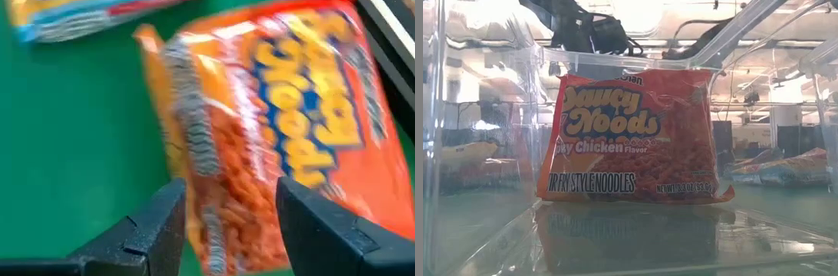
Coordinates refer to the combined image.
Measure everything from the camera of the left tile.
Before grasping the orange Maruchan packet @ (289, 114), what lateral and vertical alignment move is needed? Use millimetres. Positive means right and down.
[26, -17]
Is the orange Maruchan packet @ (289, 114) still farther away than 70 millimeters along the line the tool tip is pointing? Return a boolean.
false
